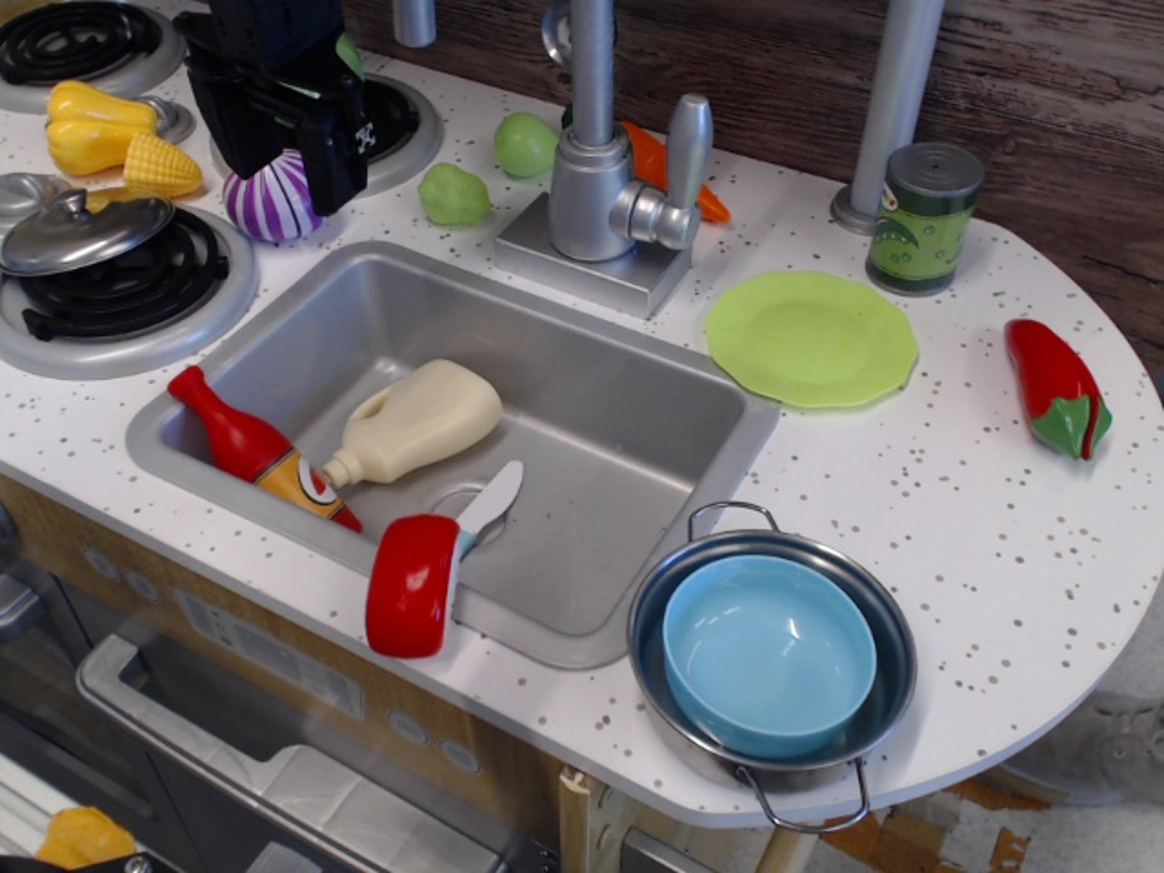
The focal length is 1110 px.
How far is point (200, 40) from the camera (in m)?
0.461
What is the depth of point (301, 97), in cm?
46.5
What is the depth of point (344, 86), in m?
0.438
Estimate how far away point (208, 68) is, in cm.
47.4
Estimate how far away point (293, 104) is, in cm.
46.2
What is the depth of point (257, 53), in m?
0.439
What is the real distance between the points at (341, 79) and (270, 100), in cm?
4.4
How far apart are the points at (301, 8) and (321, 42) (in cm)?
1.9
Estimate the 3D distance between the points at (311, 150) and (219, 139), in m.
0.065
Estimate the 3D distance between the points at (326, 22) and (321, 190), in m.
0.068
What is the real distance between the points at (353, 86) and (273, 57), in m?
0.035
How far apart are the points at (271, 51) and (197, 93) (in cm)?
5.8
